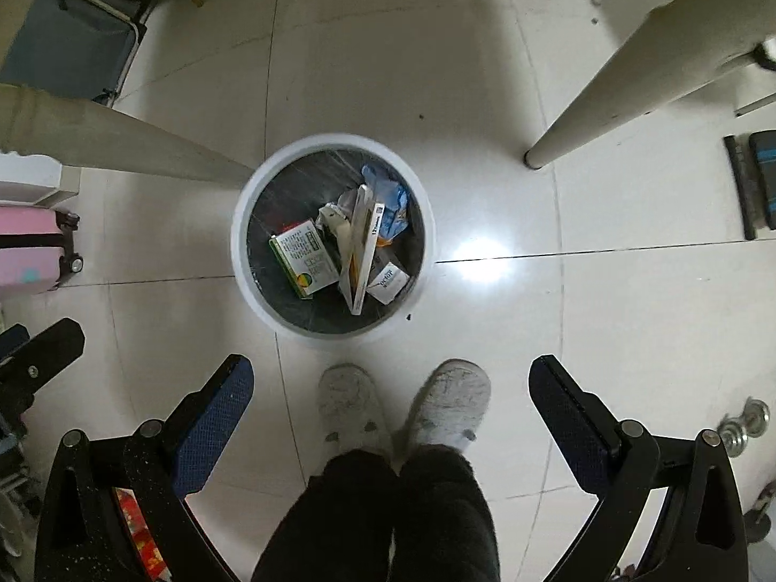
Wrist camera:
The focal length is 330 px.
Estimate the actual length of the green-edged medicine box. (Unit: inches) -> Around 3.6 inches, longest side.
